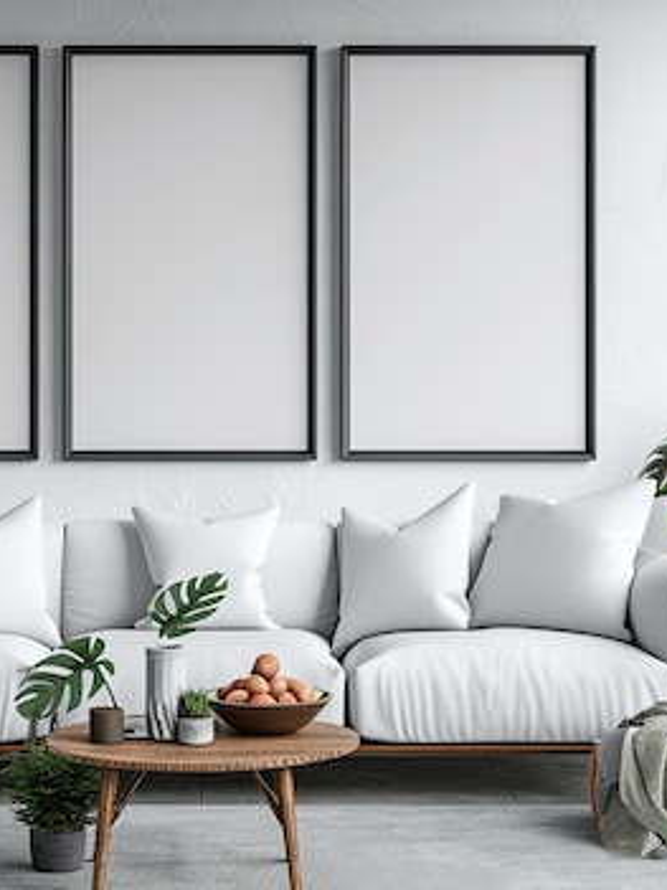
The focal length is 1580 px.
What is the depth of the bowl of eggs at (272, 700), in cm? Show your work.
Edge pixels: (234, 680), (304, 728)
Actual span ≈ 20.8 cm
Apparent span = sqrt((304 - 234)^2 + (728 - 680)^2) = 85 px
Distance from the camera = focal length * actual span / apparent span = 1580 * 20.8 / 85 = 386.6 cm
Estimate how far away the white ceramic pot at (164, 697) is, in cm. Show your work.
Edge pixels: (166, 642), (166, 742)
Actual span ≈ 24.0 cm
Apparent span = 742 - 642 = 100 px
Distance from the camera = focal length * actual span / apparent span = 1580 * 24.0 / 100 = 379.2 cm
